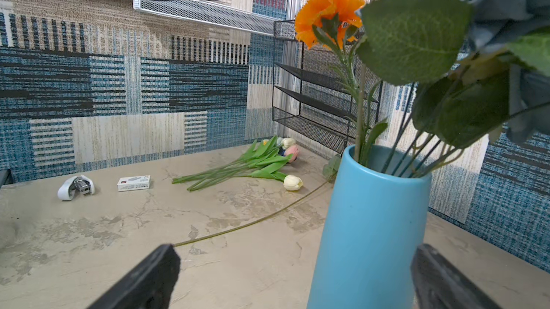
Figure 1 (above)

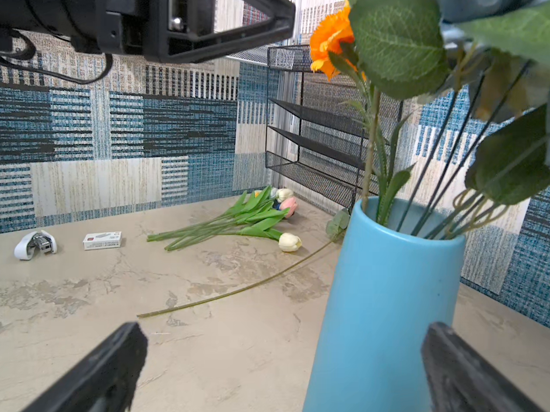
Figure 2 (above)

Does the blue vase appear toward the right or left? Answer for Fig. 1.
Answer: Right.
